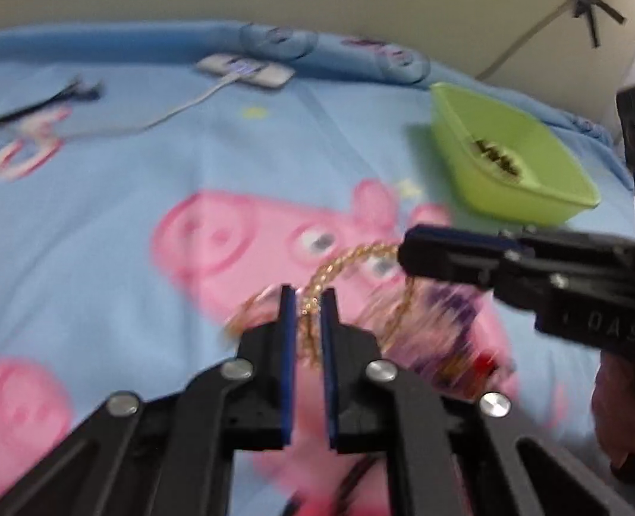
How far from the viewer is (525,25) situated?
39.2cm

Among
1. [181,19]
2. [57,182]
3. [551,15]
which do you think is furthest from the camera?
[551,15]

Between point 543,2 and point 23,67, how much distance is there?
68.9cm

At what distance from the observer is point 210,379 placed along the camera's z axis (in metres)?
0.08

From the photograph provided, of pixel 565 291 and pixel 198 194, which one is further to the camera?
pixel 198 194

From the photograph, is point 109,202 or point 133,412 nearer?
point 133,412

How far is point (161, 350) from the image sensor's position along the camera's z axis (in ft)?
0.56

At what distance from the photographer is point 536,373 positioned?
0.21 meters

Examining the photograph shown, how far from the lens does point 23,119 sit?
233 millimetres

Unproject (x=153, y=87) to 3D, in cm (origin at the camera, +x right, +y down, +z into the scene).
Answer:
(-15.7, -16.0, 29.8)

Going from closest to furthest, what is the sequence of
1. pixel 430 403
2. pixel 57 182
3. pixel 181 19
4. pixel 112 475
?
pixel 112 475 < pixel 430 403 < pixel 57 182 < pixel 181 19

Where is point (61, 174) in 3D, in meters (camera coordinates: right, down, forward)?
(-0.185, -0.055, 0.213)

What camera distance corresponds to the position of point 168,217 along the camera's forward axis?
21.9 centimetres

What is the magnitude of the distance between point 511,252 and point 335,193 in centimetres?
16.1

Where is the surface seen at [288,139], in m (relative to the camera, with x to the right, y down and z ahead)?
(-0.025, -0.099, 0.297)

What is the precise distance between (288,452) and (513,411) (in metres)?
0.12

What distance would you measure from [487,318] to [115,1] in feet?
1.52

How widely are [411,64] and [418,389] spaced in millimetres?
425

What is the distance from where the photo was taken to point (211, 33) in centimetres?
32.9

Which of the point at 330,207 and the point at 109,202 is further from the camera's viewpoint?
the point at 330,207

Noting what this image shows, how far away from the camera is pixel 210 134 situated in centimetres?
27.7

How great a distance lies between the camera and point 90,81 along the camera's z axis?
28.2cm

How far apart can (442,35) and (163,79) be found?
354mm
